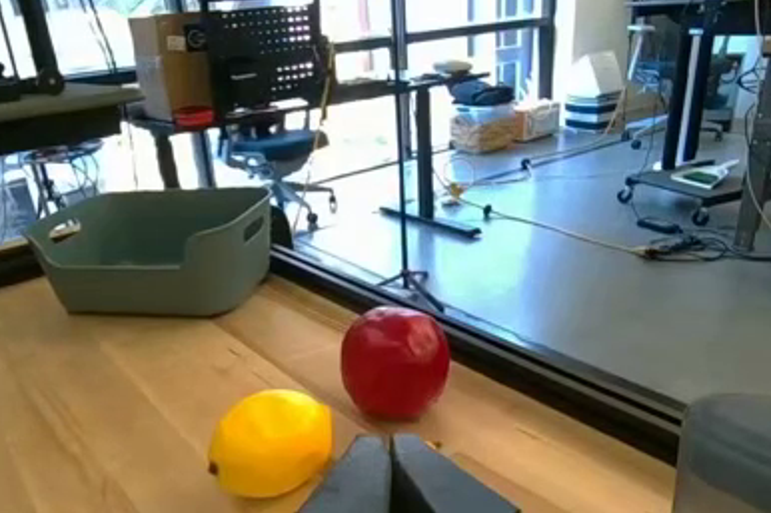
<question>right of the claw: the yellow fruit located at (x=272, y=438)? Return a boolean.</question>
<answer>False</answer>
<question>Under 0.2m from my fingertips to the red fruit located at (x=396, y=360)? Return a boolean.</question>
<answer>False</answer>
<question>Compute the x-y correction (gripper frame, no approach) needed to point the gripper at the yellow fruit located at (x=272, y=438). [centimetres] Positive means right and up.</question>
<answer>-4.2, -9.7</answer>
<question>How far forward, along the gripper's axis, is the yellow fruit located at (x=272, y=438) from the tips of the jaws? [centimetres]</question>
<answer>18.6</answer>
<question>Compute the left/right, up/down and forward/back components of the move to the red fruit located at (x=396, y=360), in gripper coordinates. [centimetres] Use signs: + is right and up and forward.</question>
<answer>2.3, -7.9, 24.6</answer>
